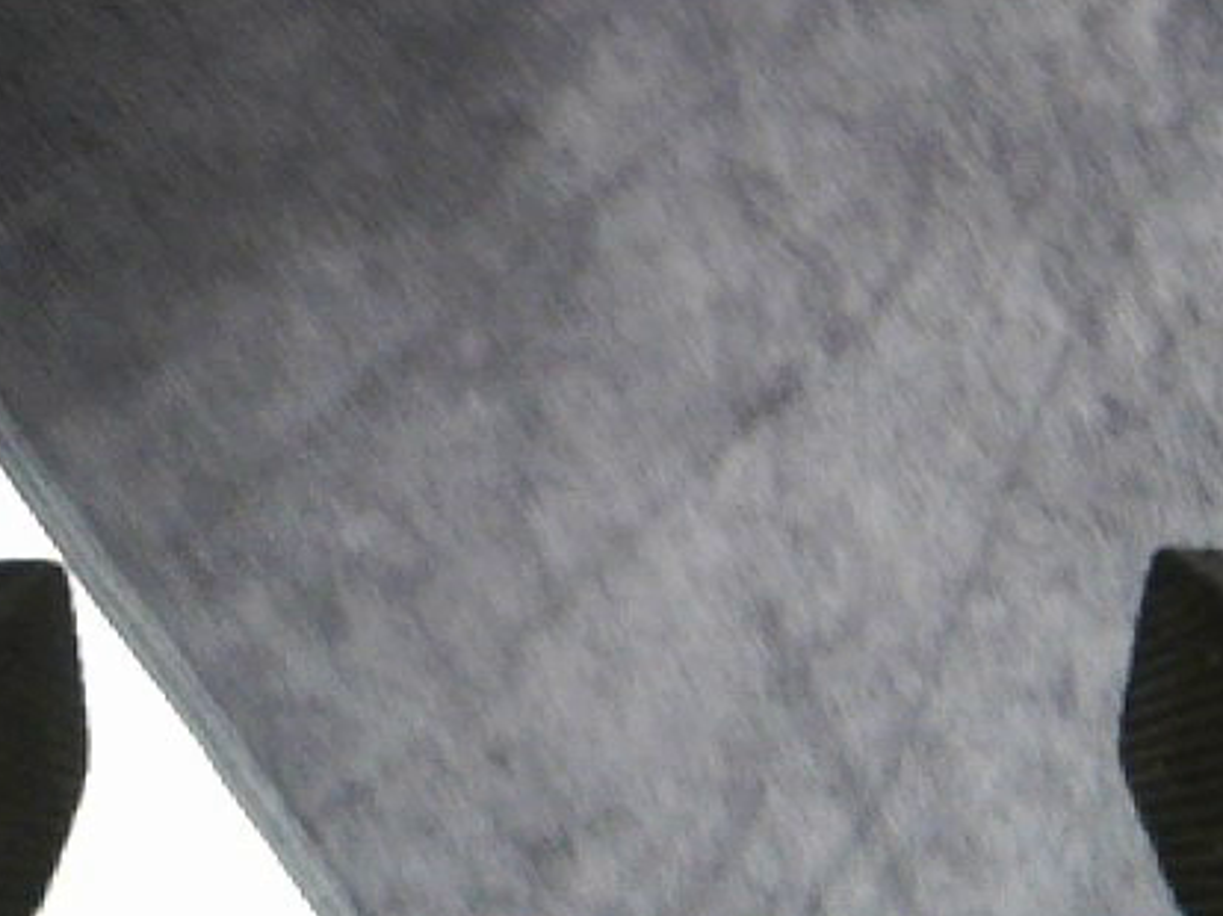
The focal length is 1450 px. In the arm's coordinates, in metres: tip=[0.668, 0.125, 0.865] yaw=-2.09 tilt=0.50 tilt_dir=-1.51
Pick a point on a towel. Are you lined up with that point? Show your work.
Towel: pixel (675, 311)
Going straight down, the gripper lands at: (257, 388)
Error right in the picture ≈ 0.079 m
Error up in the picture ≈ 0.009 m
Picture right, in the arm's axes = (cos(yaw), sin(yaw)) = (cos(-2.09), sin(-2.09)) = (-0.496, -0.868)
Picture up, in the arm's axes = (-sin(yaw), cos(yaw)) = (0.868, -0.496)
Move = error right × picture right + error up × picture up = 0.079 × (-0.496, -0.868) + 0.009 × (0.868, -0.496) = (-0.031, -0.073) m
Target = tip + move = (0.668, 0.125) + (-0.031, -0.073) = (0.637, 0.052) m
Length of the move = √((-0.031)² + (-0.073)²) = 0.079 m
Lined up (within 0.02 m)? 0.079 ≥ 0.02, so no
